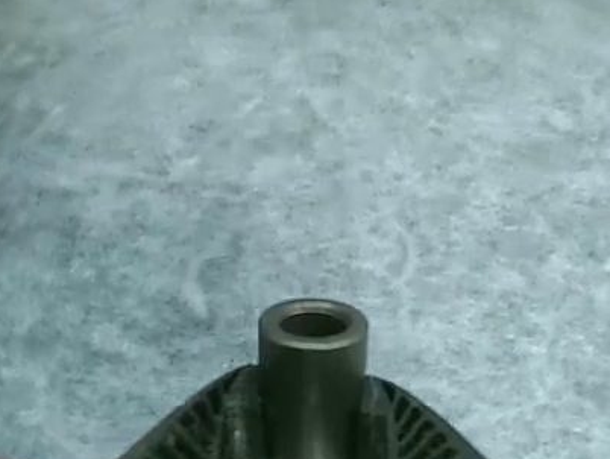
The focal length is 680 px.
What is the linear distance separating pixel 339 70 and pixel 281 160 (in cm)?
2.8

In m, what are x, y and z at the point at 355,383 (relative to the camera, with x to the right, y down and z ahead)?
(0.008, 0.026, 0.112)

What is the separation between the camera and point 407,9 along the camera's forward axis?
7.09 inches

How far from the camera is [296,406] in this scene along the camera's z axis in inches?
4.35

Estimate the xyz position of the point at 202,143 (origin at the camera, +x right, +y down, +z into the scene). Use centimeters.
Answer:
(-2.6, -2.2, 17.8)

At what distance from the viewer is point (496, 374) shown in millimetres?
164

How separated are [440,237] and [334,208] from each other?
0.028m

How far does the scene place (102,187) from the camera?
0.177 m

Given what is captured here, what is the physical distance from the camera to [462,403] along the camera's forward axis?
163 millimetres

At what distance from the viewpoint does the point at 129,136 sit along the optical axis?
0.587 feet

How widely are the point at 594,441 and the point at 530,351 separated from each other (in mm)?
26

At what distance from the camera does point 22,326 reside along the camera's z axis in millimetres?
172

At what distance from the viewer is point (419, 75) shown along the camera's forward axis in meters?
0.177

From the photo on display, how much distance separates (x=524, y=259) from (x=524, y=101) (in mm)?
41
